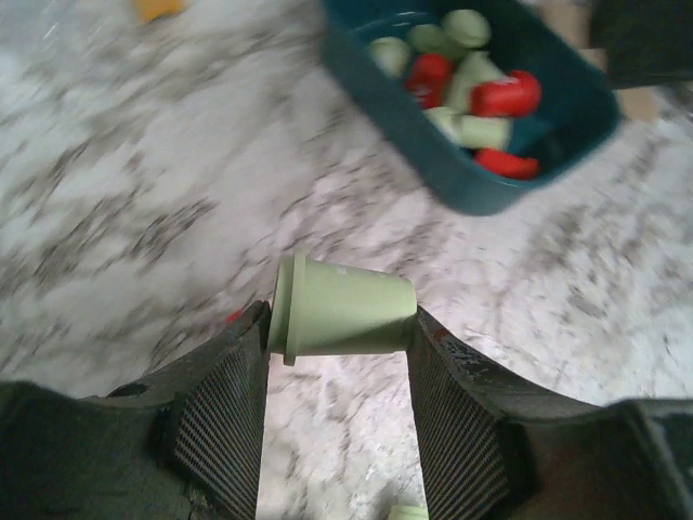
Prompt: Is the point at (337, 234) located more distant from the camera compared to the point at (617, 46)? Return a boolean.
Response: true

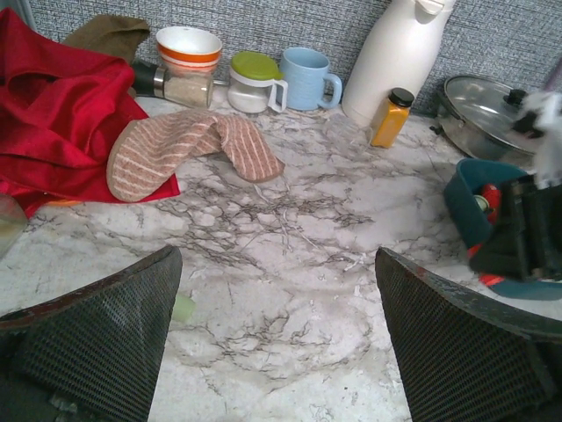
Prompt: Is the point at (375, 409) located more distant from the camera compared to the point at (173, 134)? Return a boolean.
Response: false

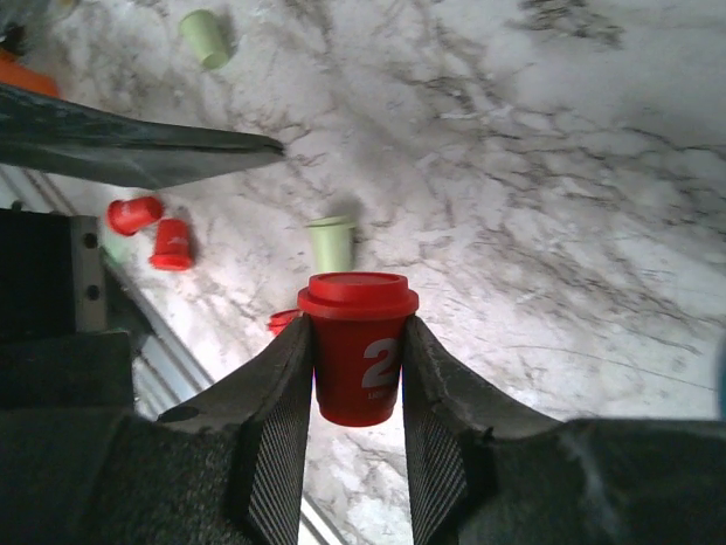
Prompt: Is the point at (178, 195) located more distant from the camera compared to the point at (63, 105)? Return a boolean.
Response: true

